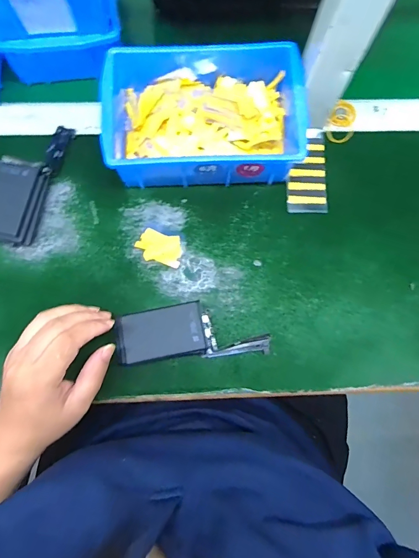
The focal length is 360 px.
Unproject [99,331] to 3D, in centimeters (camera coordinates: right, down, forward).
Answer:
(-9.0, 4.3, 29.2)

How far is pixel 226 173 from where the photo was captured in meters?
0.372

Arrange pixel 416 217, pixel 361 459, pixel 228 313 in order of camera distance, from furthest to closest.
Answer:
pixel 361 459, pixel 416 217, pixel 228 313

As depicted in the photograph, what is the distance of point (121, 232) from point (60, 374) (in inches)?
6.81

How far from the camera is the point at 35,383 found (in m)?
0.262

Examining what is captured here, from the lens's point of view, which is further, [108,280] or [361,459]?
[361,459]

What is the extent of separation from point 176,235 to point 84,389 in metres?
0.183

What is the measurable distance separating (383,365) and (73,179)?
392 mm

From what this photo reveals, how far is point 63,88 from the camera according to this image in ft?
1.524

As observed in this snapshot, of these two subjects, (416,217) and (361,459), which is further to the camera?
(361,459)

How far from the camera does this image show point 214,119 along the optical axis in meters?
0.388

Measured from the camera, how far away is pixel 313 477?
26.5cm

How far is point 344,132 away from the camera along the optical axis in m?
0.425

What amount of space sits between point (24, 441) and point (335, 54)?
1.386 feet

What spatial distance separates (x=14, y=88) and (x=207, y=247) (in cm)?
31.2

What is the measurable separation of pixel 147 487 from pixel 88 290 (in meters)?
0.204

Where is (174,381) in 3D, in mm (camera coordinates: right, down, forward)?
(-35, 103, 356)

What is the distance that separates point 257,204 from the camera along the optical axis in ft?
1.317

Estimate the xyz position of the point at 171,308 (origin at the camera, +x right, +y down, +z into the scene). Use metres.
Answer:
(-0.038, 0.029, 0.351)

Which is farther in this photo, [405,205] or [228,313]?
[405,205]

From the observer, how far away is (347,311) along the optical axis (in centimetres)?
37.9

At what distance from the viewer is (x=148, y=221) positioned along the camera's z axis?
39.5 cm

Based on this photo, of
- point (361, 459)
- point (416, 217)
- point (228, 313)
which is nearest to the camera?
point (228, 313)
